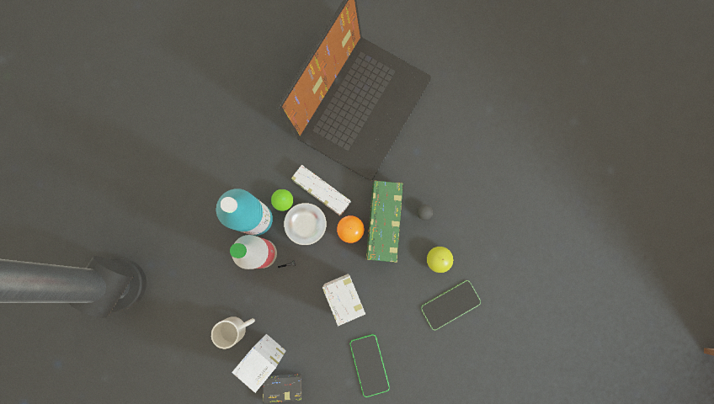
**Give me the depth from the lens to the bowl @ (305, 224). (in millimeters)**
It's about 1225 mm away.

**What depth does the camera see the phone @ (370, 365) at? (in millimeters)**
Roughly 1180 mm from the viewpoint.

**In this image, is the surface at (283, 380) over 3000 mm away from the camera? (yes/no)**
No.

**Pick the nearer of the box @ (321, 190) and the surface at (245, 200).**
The surface at (245, 200) is the nearer one.

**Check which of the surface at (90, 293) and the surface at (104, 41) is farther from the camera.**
The surface at (104, 41), I'd say.

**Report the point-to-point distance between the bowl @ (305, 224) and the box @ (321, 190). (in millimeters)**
I get 101 mm.

